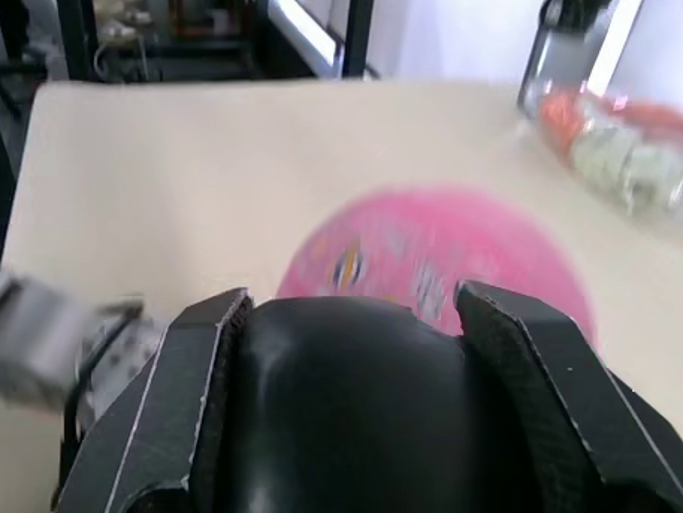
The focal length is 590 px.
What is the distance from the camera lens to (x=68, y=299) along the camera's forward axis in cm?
30.5

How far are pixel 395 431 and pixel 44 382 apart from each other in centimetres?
27.1

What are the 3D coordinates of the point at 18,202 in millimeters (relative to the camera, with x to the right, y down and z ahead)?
(-307, -51, 527)

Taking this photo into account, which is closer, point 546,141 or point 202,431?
point 202,431

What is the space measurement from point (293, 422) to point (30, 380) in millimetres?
270

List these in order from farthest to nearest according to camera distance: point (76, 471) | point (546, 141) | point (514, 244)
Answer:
1. point (546, 141)
2. point (514, 244)
3. point (76, 471)

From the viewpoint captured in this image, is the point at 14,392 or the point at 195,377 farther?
the point at 14,392

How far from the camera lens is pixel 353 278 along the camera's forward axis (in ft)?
0.905

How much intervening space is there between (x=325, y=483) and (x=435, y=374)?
21 mm

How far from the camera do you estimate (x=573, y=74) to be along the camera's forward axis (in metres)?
0.772

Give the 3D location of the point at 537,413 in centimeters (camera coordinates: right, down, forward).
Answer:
(2.3, 1.8, 6.8)

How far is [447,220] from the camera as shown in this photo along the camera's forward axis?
28.5cm

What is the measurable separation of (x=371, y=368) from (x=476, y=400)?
0.045 ft

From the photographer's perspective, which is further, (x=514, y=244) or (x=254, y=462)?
(x=514, y=244)

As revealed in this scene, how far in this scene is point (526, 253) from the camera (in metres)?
0.280

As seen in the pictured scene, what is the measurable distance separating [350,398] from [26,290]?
281mm

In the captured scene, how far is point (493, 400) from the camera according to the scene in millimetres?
75

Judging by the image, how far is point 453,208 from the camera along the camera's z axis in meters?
0.293

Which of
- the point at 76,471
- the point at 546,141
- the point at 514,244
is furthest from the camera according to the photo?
the point at 546,141

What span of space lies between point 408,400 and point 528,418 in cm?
1.4

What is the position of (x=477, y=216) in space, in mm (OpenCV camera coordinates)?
(66, -19, 288)

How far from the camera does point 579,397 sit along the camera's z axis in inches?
2.54

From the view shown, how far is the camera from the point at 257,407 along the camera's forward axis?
0.070 m
